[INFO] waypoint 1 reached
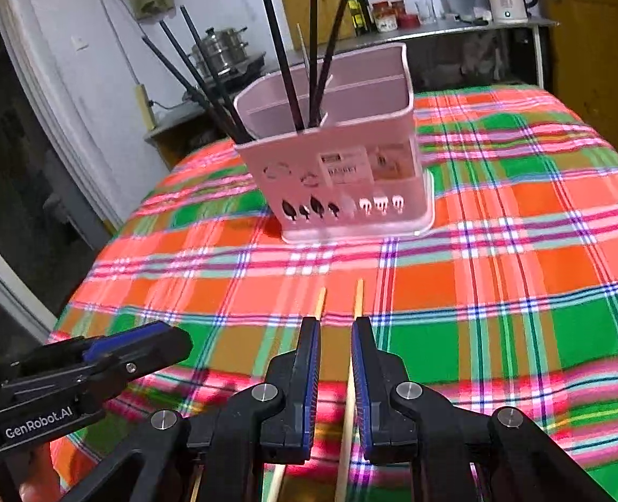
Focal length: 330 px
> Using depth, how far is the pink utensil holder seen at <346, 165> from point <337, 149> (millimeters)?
16
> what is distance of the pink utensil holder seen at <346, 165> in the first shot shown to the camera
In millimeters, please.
238
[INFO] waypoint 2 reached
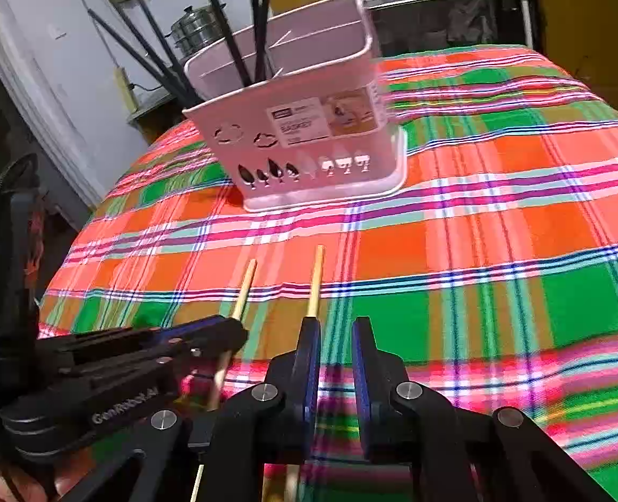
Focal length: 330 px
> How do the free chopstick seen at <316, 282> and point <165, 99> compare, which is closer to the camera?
free chopstick seen at <316, 282>
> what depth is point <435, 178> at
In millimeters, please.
225
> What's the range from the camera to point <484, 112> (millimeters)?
256
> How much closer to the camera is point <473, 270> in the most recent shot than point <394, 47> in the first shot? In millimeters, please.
69
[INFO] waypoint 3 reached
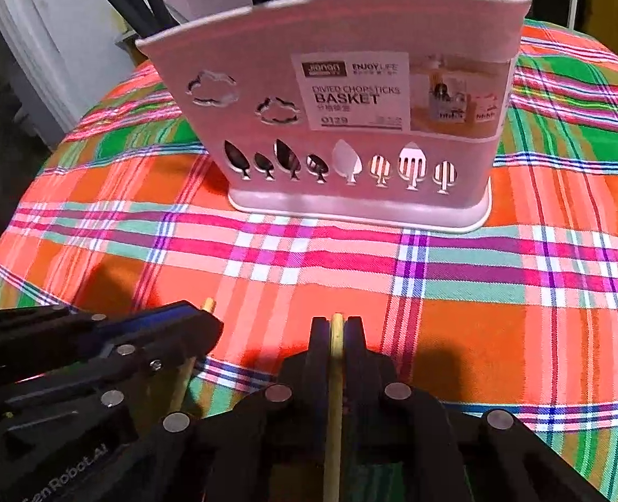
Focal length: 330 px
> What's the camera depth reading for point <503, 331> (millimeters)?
111
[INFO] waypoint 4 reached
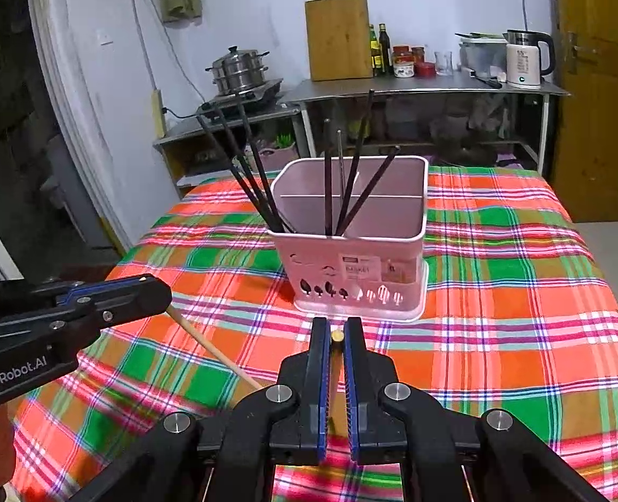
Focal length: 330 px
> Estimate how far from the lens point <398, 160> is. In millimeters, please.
309
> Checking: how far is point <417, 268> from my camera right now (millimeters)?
284
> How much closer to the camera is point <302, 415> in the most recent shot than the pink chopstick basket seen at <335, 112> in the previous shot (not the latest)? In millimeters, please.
37
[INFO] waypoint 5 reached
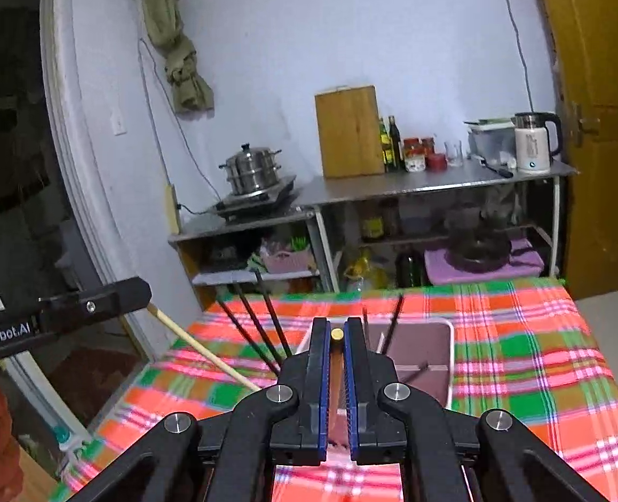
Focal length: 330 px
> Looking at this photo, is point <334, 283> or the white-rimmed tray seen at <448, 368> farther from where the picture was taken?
point <334, 283>
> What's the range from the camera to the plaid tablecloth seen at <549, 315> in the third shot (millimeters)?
107
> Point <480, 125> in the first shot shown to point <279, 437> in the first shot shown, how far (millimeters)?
404
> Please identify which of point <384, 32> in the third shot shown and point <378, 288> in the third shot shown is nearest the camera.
point <384, 32> in the third shot shown
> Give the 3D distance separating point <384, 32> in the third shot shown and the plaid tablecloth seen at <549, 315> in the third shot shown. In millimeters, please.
122
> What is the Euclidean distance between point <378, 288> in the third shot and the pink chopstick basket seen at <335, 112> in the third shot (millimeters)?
73
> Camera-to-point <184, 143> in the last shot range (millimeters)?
1604
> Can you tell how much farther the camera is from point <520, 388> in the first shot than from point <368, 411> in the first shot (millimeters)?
68
